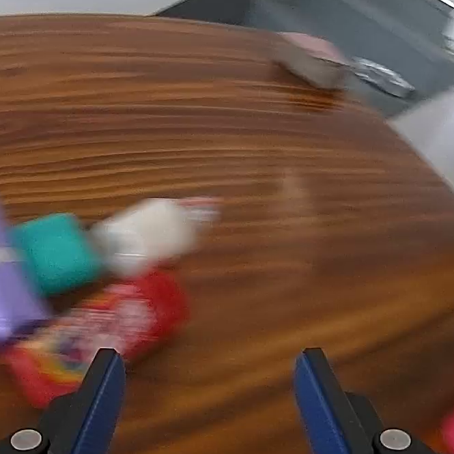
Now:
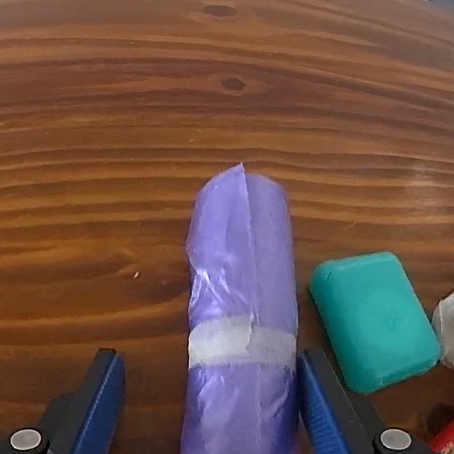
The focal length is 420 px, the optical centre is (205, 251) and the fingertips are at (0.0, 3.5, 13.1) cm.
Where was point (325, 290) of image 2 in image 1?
[23, 239]
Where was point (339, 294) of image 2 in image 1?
[28, 239]
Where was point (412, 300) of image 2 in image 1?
[78, 237]
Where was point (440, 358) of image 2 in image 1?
[103, 267]
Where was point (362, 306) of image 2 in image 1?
[41, 244]
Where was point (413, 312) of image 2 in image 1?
[77, 243]
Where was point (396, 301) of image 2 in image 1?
[65, 239]
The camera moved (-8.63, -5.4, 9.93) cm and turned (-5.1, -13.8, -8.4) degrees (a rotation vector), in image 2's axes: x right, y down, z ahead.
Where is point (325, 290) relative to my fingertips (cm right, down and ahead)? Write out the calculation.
Match in image 1: (23, 239)
Lens distortion: too large to triangulate
Depth: about 14.3 cm
Right of the camera = (x - centre x) * depth / focal length = (325 - 205) * 14.3 / 420 = 4.1 cm
Down from the camera = (y - centre y) * depth / focal length = (290 - 251) * 14.3 / 420 = 1.3 cm
Offset = (right, down, depth) - fingertips = (4.1, 1.3, 14.3) - (0.0, 3.5, 13.1) = (4.1, -2.2, 1.2) cm
Would the fingertips close on that exact spot? no
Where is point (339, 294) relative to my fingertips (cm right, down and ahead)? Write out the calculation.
Match in image 1: (28, 239)
Lens distortion: too large to triangulate
Depth: about 13.9 cm
Right of the camera: about 4.6 cm
Down from the camera: about 1.5 cm
Offset = (right, down, depth) - fingertips = (4.6, 1.5, 13.9) - (0.0, 3.5, 13.1) = (4.6, -2.0, 0.8) cm
Would the fingertips close on that exact spot? maybe
